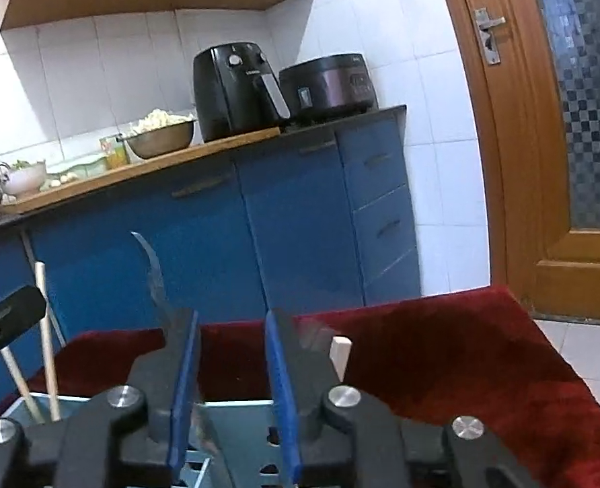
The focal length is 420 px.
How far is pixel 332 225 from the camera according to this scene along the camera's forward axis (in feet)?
3.761

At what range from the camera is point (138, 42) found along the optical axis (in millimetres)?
1178

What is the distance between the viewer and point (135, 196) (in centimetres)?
71.0

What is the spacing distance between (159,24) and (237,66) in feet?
1.363

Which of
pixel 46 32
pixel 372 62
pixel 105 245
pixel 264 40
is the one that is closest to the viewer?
pixel 105 245

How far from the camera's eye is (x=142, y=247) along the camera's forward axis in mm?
728

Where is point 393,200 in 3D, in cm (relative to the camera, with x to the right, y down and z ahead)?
(32.1, -14.2, 138.7)

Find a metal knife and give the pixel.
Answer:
(155, 268)

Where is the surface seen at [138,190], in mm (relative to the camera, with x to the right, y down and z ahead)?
(-295, -98, 714)

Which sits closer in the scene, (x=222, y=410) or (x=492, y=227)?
(x=222, y=410)

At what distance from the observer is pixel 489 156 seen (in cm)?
124.7

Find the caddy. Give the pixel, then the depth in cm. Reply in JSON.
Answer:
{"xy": [229, 474], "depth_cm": 18.7}

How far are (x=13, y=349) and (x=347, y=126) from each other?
101.6 centimetres

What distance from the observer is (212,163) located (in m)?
0.833

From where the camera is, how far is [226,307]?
887 millimetres

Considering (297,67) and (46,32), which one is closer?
(46,32)

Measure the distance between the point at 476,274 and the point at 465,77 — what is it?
0.693 metres

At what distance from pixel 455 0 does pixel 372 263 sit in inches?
35.46

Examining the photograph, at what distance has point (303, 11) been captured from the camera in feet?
4.810
